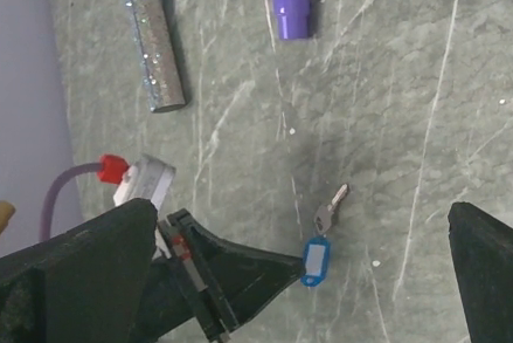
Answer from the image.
Operator: On which side, left or right, of the fingers is the thin metal key near (325, 217)? Answer in JSON.
Robot: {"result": "right"}
Operator: I need the approach-axis distance from the fingertips to the thin metal key near (325, 217). Give it in inches. Answer in JSON.
Robot: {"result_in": 6.4}
